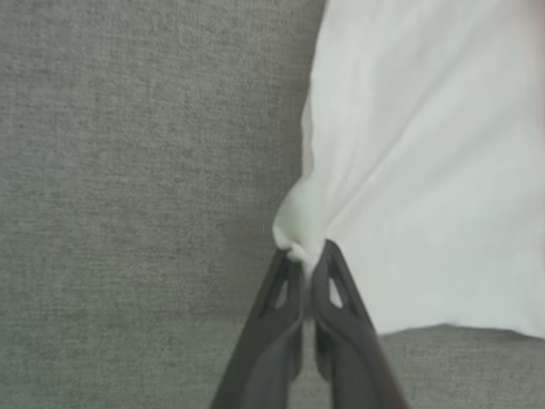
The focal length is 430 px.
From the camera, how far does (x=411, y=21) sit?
0.144 meters

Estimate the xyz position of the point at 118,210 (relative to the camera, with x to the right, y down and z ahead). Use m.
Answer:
(-0.043, 0.002, 0.120)

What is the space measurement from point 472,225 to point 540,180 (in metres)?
0.033

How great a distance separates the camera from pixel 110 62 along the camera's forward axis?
122 millimetres

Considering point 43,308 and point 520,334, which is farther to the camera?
point 520,334

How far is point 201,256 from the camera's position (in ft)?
0.412

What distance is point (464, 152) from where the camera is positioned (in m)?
0.145

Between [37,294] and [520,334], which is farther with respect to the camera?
[520,334]

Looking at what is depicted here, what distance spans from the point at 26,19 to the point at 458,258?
149mm

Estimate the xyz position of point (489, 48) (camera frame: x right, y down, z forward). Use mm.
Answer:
(77, -55, 149)

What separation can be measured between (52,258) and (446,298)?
0.405 ft

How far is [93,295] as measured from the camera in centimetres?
11.8

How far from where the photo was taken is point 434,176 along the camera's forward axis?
5.60 inches

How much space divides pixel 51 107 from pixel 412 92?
0.356 ft

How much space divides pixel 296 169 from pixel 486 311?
0.085 meters

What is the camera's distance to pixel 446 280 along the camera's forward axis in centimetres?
14.4

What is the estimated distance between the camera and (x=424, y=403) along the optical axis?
0.472ft

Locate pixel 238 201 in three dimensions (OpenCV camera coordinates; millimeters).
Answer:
(-10, -1, 129)

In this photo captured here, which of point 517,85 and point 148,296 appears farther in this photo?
point 517,85

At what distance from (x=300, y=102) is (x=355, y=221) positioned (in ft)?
0.135

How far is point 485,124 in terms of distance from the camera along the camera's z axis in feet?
0.485
